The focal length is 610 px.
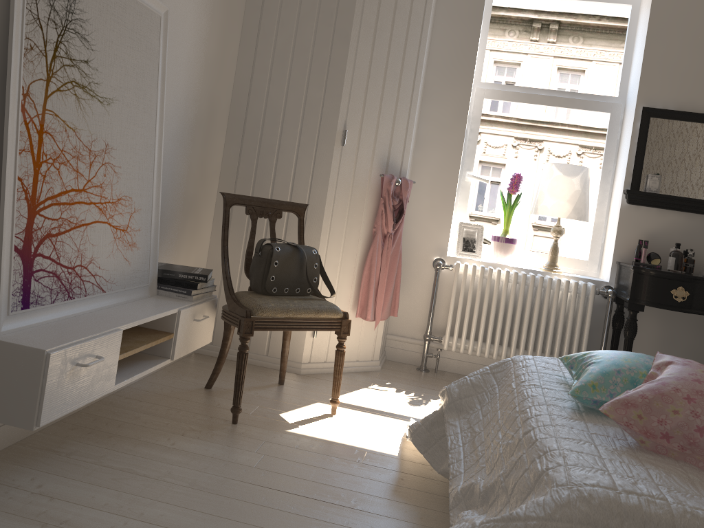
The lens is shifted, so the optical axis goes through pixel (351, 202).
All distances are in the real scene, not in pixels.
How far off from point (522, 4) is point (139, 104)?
8.87 ft

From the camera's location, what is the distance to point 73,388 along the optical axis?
1.68 m

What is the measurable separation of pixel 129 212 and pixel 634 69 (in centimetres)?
306

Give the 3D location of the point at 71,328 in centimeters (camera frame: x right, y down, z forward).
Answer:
(-82, 37, 178)

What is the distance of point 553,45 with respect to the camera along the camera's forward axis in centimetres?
392

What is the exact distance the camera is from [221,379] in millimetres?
2916

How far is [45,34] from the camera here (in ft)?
5.77

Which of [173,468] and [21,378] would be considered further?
[173,468]

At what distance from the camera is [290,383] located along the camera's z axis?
3000mm

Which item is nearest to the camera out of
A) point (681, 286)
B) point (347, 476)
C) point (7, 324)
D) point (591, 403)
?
point (591, 403)

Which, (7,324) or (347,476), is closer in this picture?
(7,324)

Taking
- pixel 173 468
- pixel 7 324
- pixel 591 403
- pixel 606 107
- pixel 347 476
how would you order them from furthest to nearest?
pixel 606 107, pixel 347 476, pixel 173 468, pixel 7 324, pixel 591 403

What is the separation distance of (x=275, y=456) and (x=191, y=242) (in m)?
1.28

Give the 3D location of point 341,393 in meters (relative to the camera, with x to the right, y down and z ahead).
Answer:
(-0.05, 0.93, 2.97)

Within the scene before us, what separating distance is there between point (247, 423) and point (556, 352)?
6.16 feet

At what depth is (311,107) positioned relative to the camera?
10.6 ft

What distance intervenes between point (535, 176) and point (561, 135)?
302mm

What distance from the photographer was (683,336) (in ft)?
11.4

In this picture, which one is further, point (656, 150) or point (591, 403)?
point (656, 150)

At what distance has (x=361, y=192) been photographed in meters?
3.32

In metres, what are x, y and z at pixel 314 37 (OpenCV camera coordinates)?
(-0.20, -0.88, 3.23)

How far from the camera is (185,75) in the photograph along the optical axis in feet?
9.05

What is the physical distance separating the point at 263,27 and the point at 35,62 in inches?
67.2
